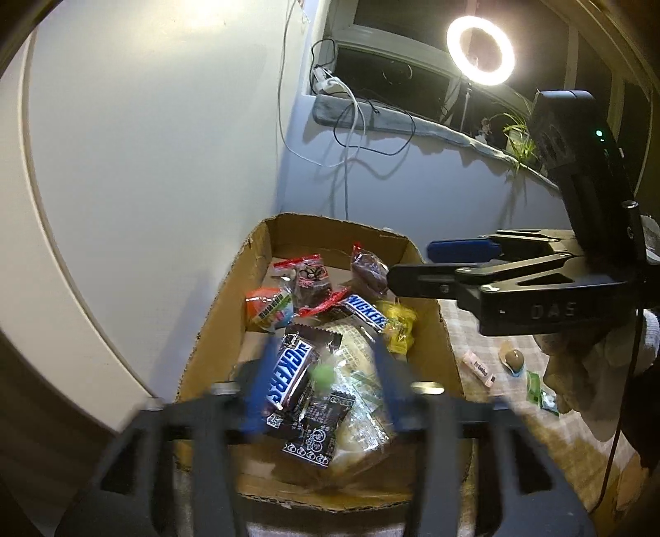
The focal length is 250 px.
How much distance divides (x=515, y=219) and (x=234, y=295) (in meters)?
0.89

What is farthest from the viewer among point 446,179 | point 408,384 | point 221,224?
point 446,179

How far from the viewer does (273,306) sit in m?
0.22

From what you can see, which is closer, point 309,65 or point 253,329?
point 253,329

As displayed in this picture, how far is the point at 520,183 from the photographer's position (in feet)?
1.96

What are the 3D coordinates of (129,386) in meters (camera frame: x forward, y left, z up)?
(0.106, 0.116, -0.066)

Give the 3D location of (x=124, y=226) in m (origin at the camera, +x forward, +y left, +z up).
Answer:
(0.102, 0.108, 0.026)

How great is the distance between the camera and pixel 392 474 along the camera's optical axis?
0.455 feet

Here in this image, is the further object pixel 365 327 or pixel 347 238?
pixel 347 238

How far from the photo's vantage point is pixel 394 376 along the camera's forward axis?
8.4cm

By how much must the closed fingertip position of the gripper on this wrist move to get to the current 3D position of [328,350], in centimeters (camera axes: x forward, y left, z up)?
(3.8, -0.2, -1.8)

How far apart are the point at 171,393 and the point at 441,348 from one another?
0.746ft

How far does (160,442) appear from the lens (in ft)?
0.16

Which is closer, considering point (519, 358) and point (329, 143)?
point (519, 358)

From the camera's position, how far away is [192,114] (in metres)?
0.14

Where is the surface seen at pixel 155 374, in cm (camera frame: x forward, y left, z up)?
(14.7, 12.6, -7.4)

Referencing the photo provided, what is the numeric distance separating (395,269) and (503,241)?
0.09 m

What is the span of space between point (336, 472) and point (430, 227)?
736 mm

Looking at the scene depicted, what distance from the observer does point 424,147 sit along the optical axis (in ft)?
1.91

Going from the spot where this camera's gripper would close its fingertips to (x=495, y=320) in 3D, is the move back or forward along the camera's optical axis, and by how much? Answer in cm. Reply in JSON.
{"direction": "back", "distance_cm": 4.9}

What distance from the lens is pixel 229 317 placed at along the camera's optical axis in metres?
0.18

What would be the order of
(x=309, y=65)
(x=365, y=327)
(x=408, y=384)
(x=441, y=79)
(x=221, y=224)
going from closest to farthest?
(x=408, y=384)
(x=365, y=327)
(x=221, y=224)
(x=309, y=65)
(x=441, y=79)

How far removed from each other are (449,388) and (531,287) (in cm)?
11.0

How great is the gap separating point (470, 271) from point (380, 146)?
23.53 inches

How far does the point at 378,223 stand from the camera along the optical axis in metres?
0.73

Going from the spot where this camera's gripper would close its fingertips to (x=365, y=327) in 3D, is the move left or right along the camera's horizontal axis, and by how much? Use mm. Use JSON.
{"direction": "right", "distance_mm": 35}

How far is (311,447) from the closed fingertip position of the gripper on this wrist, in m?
0.06
